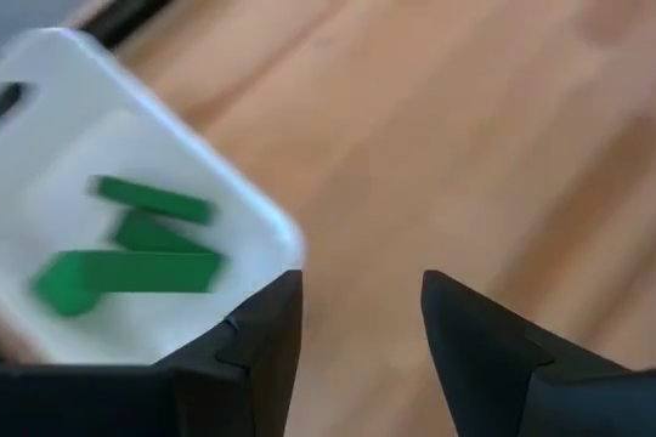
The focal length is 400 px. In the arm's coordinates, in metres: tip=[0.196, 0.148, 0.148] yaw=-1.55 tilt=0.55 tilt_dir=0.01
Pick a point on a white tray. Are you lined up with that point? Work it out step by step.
White tray: at (15, 145)
Going straight down, the gripper lands at: (346, 296)
Offset right in the picture: about -0.208 m
Offset up in the picture: about 0.092 m
Picture right, in the arm's axes = (cos(yaw), sin(yaw)) = (cos(-1.55), sin(-1.55)) = (0.021, -1.000)
Picture up, in the arm's axes = (-sin(yaw), cos(yaw)) = (1.000, 0.021)
Move = offset right * picture right + offset up * picture up = -0.208 * (0.021, -1.000) + 0.092 * (1.000, 0.021) = (0.088, 0.210) m
Goal = tip + move = (0.196, 0.148) + (0.088, 0.210) = (0.284, 0.358) m
Distance to move = sqrt(0.088^2 + 0.210^2) = 0.228 m
Lined up (within 0.02 m)? 0.228 >= 0.02, so no
